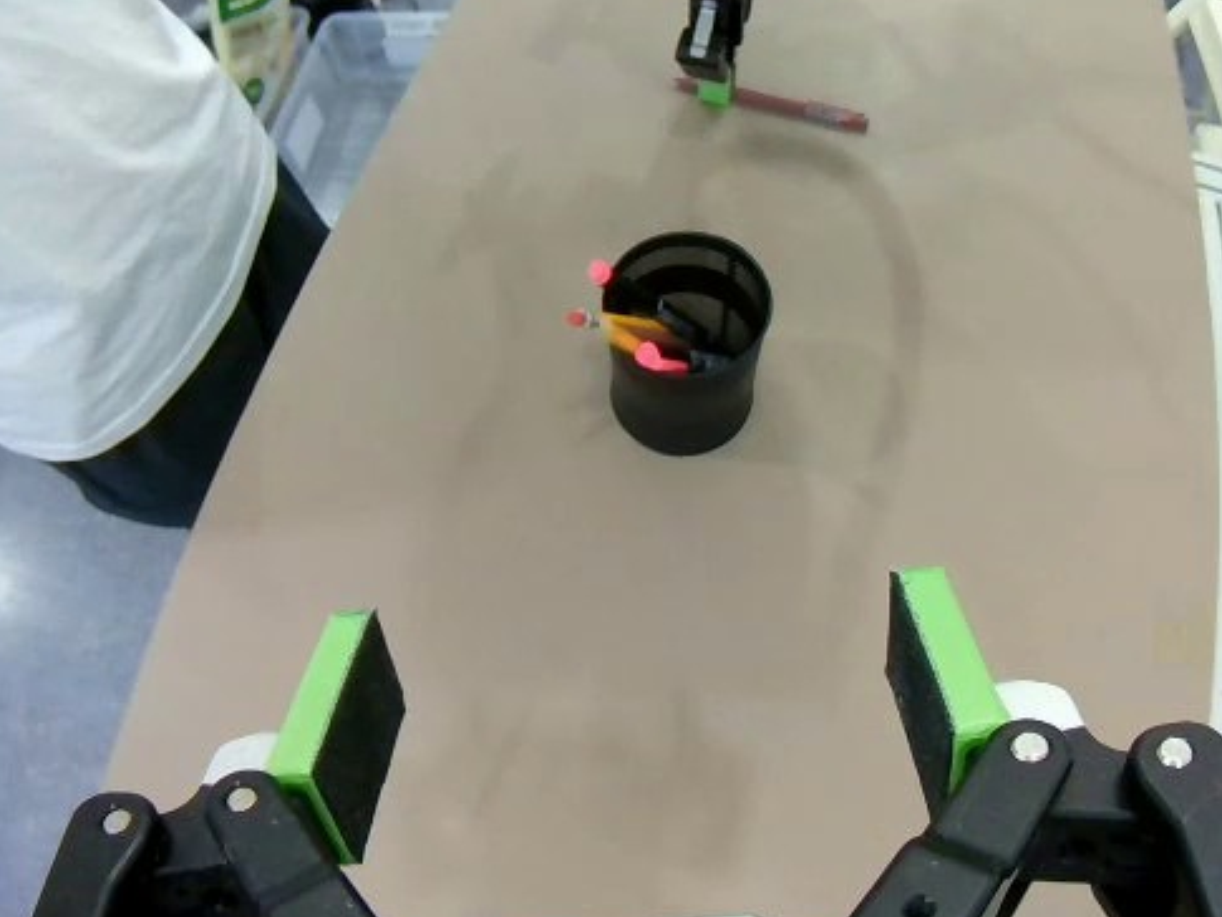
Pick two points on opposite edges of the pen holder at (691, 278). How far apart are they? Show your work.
Real span ~ 12.1 cm
Edges: (686, 233), (686, 454)
Apparent span = 454 - 233 = 221 px
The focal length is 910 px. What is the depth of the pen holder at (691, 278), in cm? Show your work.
Depth = focal length * real span / apparent span = 910 * 12.1 / 221 = 49.8 cm
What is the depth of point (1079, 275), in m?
0.559
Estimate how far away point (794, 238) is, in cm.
57.6
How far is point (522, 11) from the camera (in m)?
0.680
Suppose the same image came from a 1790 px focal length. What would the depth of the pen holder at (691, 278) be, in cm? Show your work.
Depth = focal length * real span / apparent span = 1790 * 12.1 / 221 = 98.0 cm
